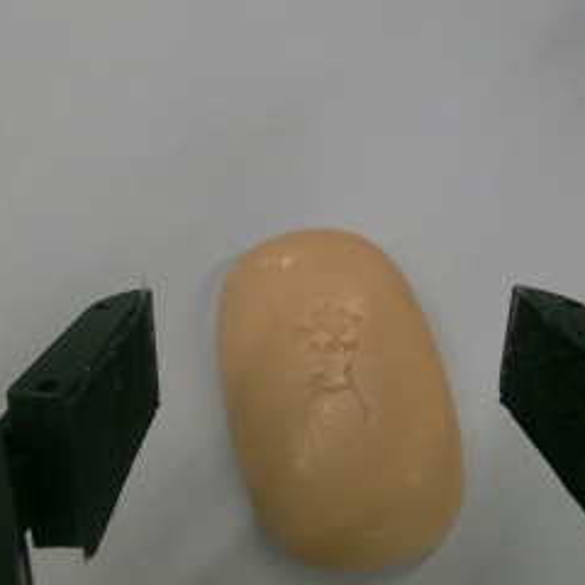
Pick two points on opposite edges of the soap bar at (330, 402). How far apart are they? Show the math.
Real size ≈ 5.7 cm
Endpoints: (229, 426), (445, 375)
Apparent size = √((445 - 229)² + (426 - 375)²) = 222 px
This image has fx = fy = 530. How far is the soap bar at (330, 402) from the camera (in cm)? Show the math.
Depth = focal length × real size / apparent size = 530 × 5.7 / 222 = 13.6 cm
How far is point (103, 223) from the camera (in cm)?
18.4
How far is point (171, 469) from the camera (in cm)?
14.5
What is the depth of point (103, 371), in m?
0.075
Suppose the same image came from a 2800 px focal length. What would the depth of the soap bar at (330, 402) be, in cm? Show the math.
Depth = focal length × real size / apparent size = 2800 × 5.7 / 222 = 71.9 cm
